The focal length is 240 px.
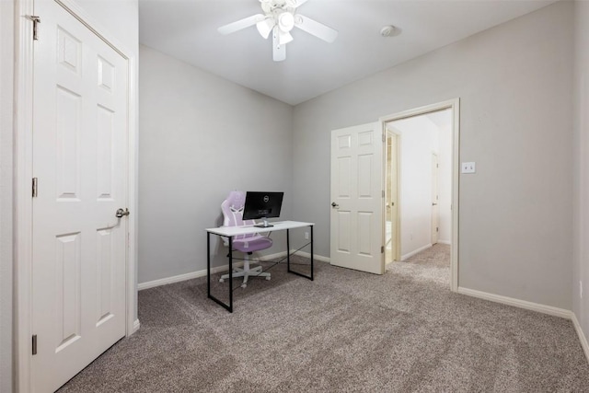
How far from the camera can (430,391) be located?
4.36 ft

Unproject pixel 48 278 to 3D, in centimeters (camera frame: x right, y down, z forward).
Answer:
(-129, 43, 128)

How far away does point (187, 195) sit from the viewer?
320cm

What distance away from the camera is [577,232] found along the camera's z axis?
6.50ft

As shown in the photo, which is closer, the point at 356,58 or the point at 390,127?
the point at 356,58

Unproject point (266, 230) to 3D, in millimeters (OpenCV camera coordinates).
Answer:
(-311, 377, 2709)

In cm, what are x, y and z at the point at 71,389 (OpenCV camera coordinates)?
(-122, 106, 134)

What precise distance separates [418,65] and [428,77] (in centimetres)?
22

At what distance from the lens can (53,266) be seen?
1.31 meters

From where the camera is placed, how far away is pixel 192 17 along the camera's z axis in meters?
2.36

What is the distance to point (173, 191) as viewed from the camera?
10.1 feet

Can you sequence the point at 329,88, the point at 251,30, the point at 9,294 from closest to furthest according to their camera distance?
the point at 9,294, the point at 251,30, the point at 329,88

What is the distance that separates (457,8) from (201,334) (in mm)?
3571

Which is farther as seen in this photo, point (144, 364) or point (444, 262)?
point (444, 262)

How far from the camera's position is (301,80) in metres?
3.63

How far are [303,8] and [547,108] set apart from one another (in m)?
2.40

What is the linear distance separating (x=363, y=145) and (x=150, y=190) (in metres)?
2.85

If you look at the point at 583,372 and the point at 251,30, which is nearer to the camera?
the point at 583,372

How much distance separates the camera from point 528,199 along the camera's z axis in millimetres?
2312

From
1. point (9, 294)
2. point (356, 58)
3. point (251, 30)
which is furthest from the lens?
point (356, 58)

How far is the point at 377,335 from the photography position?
1.88 m

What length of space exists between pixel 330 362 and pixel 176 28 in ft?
10.7

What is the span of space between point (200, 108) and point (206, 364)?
2.95 meters
